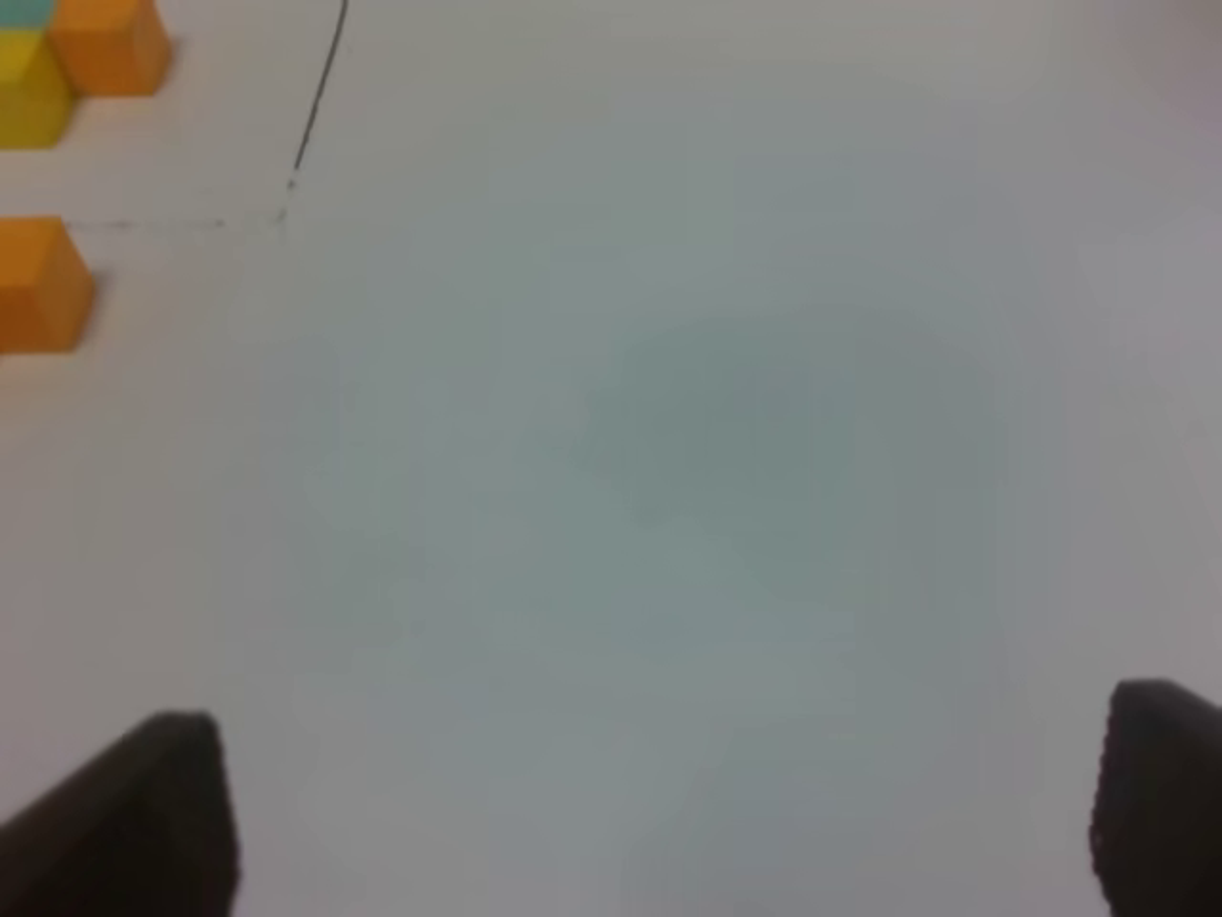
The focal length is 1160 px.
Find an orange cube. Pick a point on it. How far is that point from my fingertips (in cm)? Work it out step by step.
Where the fingertips would meet: at (639, 749), depth ≈ 12.0 cm
Orange cube: at (39, 285), depth ≈ 38.1 cm
Forward = object depth − fingertip depth = 38.1 − 12.0 = 26.1 cm
Right of the fingertips ≈ -18.9 cm
Down from the fingertips ≈ -8.6 cm
Total distance = √(forward² + right² + down²) = √(26.1² + (-18.9)² + (-8.6)²) = 33.4 cm
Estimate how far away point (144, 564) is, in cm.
34.6
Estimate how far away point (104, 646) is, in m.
0.33
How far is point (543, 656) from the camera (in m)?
0.33
